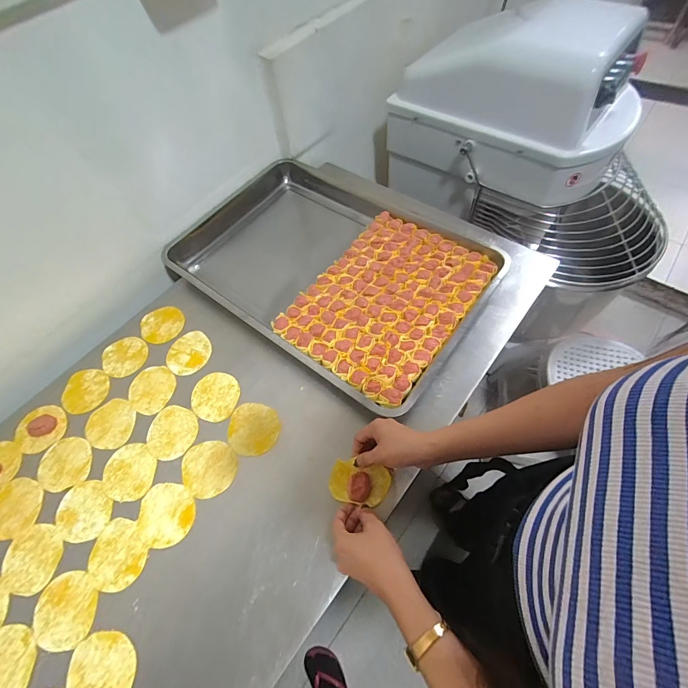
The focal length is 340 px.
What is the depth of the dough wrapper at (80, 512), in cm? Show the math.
Edges: (83, 481), (83, 542)
True size ≈ 9.1 cm
Size in pixels = 542 − 481 = 61 px
Distance = focal length × true size / size in pixels = 340 × 9.1 / 61 = 50.7 cm
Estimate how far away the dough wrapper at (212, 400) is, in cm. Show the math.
Edges: (215, 372), (215, 423)
True size ≈ 8.7 cm
Size in pixels = 423 − 372 = 51 px
Distance = focal length × true size / size in pixels = 340 × 8.7 / 51 = 58.0 cm
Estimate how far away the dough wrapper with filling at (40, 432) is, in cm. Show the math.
Edges: (16, 444), (65, 412)
True size ≈ 9.8 cm
Size in pixels = √((65 − 16)² + (444 − 412)²) = 59 px
Distance = focal length × true size / size in pixels = 340 × 9.8 / 59 = 56.5 cm
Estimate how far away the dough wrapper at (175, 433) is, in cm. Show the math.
Edges: (173, 405), (173, 460)
True size ≈ 9.1 cm
Size in pixels = 460 − 405 = 55 px
Distance = focal length × true size / size in pixels = 340 × 9.1 / 55 = 56.3 cm
